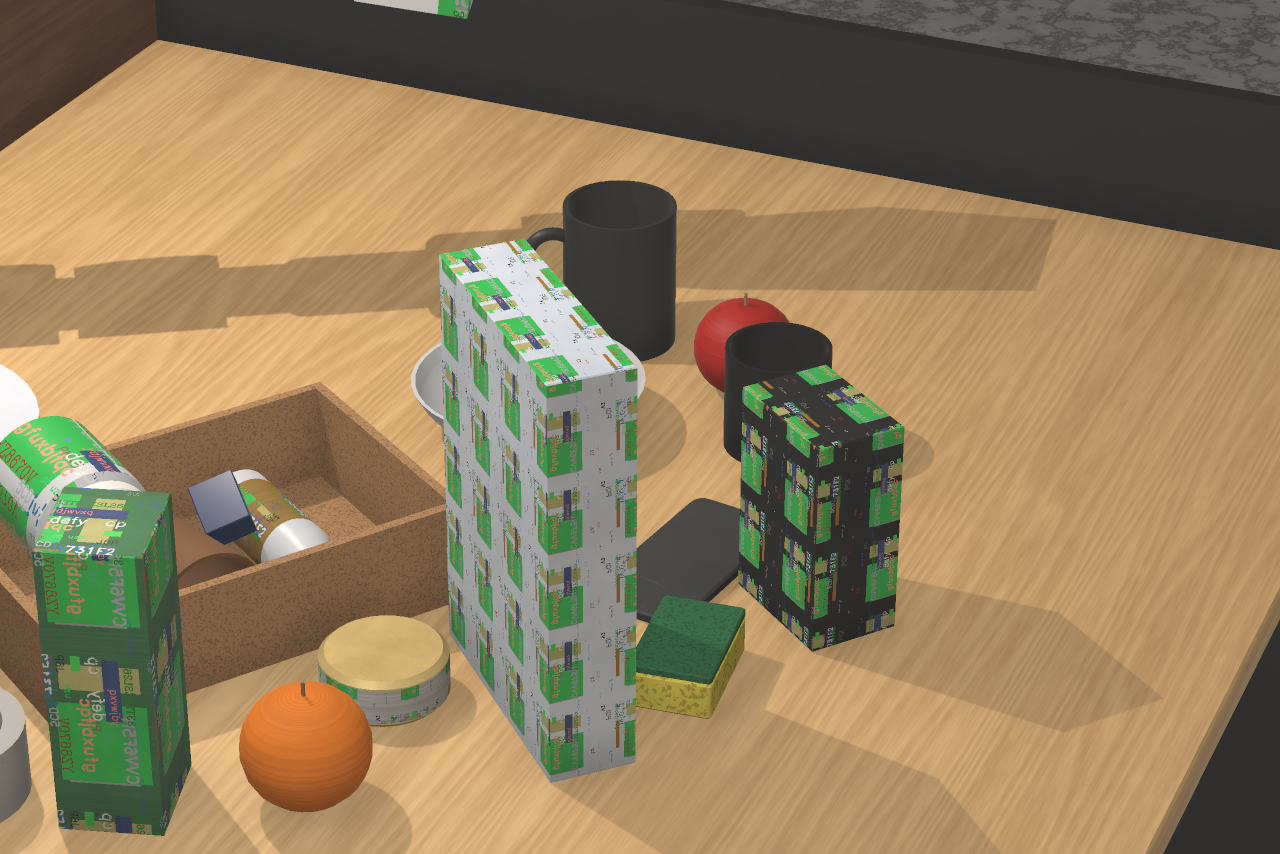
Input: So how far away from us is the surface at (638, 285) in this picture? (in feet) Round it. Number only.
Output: 8
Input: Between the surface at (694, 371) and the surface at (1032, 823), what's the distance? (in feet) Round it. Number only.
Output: 2
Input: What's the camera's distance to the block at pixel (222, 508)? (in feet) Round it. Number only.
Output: 7
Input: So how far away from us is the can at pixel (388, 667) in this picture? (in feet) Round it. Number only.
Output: 7
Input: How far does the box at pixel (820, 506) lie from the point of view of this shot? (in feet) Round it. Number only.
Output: 7
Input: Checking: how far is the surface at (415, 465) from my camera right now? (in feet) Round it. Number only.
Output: 8
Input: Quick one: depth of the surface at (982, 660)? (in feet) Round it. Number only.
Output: 7
